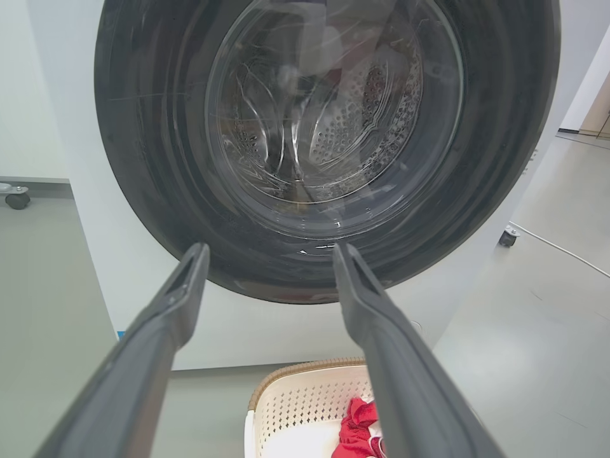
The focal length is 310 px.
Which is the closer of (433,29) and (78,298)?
(433,29)

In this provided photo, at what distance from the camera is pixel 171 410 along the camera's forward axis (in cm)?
49.4

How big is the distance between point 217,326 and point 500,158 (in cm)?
48.4

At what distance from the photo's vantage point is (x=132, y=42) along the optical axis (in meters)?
0.262

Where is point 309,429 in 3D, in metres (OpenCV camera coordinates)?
(0.008, 0.332, 0.499)

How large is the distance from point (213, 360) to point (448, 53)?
597 millimetres

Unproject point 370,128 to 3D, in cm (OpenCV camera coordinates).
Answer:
(8.6, -13.4, 43.0)

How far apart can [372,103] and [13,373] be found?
28.20 inches

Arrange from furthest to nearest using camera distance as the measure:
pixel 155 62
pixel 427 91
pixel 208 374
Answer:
pixel 208 374 → pixel 427 91 → pixel 155 62

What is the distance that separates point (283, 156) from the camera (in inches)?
16.65

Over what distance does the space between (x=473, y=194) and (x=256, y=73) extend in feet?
1.044

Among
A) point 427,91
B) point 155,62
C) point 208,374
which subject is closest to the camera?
point 155,62

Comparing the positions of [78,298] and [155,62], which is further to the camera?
[78,298]

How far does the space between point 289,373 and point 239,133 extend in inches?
14.52

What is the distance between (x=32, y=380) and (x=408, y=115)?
722 mm

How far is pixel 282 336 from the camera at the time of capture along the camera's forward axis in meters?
0.568

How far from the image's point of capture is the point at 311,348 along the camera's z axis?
0.611m

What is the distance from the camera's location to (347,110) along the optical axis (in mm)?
411

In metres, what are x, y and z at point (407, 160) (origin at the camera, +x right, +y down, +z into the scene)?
(0.138, -0.092, 0.444)

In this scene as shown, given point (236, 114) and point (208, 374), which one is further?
point (208, 374)

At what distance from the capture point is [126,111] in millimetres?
290

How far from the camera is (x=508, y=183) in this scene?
1.420 feet

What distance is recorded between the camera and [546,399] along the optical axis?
73.4 centimetres
